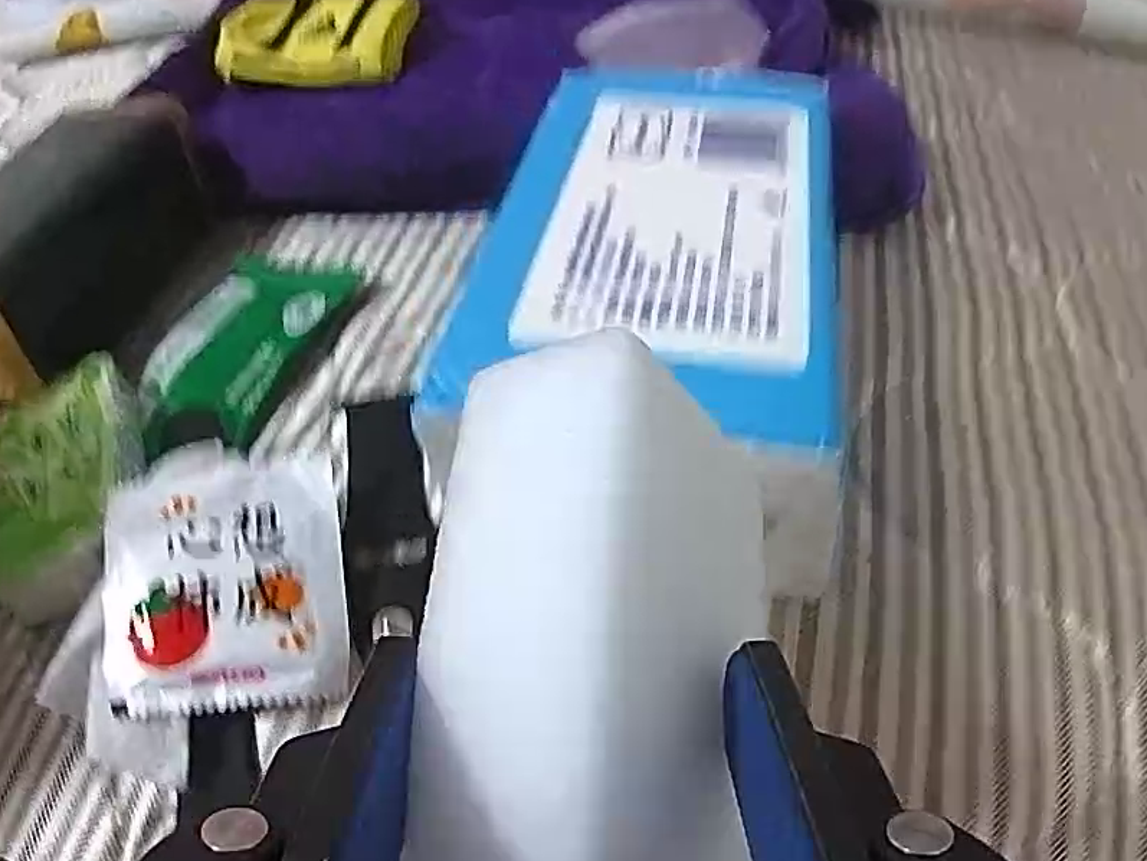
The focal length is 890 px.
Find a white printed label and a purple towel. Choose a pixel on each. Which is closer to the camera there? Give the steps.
White printed label: at (675, 233), depth ≈ 21.0 cm
Purple towel: at (435, 136), depth ≈ 30.9 cm
Comparison: 21.0 < 30.9
Answer: white printed label
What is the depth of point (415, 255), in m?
0.318
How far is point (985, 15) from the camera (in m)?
0.415
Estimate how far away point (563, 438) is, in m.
0.110
